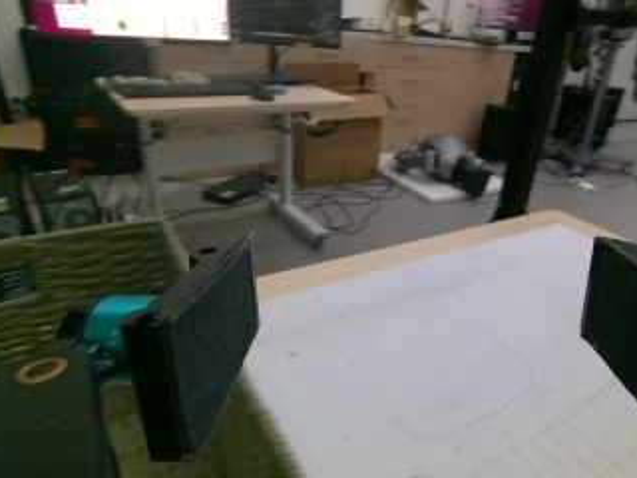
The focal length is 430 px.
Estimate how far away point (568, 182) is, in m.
3.054
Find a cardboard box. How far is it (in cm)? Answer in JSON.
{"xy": [335, 146], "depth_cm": 252.7}
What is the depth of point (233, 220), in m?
2.088
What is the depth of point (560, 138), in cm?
365.8
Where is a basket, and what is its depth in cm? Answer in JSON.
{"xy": [122, 257], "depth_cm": 34.2}
